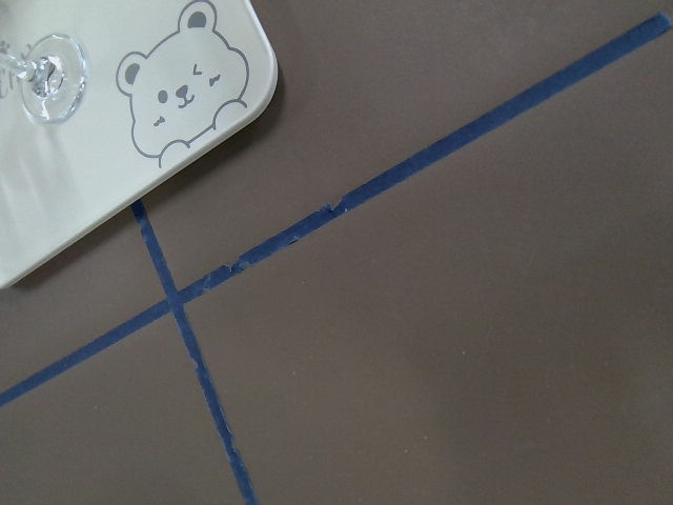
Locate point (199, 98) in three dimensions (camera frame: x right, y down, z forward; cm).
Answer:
(-9.4, -10.3, 32.9)

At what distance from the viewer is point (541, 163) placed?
0.253 m

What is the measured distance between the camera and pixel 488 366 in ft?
0.855

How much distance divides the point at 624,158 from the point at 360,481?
0.226 m

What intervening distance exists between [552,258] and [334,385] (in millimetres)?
142

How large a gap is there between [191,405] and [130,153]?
18.3cm

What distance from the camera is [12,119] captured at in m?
0.398

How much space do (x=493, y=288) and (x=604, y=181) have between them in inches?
3.00

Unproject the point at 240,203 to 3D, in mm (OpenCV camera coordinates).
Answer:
(-64, -31, 318)

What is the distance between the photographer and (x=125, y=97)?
13.95 inches

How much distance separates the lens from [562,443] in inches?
9.71

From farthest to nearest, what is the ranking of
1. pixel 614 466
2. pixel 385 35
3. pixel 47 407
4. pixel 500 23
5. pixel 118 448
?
pixel 47 407, pixel 118 448, pixel 385 35, pixel 500 23, pixel 614 466

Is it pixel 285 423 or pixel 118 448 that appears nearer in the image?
pixel 285 423

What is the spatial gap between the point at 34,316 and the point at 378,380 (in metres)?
0.284

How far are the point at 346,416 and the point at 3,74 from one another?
1.292 feet

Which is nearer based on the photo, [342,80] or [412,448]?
[412,448]

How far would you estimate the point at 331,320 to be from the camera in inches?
11.55

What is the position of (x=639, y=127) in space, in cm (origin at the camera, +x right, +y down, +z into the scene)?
(14.8, -6.0, 23.8)

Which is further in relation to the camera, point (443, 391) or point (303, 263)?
point (303, 263)

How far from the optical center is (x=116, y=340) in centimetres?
35.4

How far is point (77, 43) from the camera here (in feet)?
1.221

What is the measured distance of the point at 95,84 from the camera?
36.6 cm

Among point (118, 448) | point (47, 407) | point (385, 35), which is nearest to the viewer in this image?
point (385, 35)
